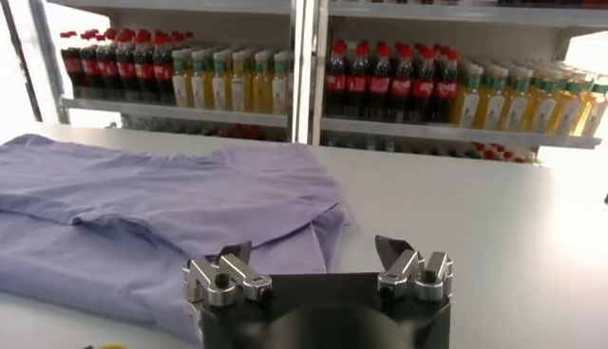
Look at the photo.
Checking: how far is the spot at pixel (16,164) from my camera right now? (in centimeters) 46.1 cm, roughly.
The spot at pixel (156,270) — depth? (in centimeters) Roughly 27.4 cm from the viewpoint.
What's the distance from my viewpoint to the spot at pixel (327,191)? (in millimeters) I'd say 425 mm.
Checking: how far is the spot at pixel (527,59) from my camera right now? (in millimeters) It's 1175 mm away.
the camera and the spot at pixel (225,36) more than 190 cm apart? No.
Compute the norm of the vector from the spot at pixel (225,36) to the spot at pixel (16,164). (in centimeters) I get 106.6 cm.
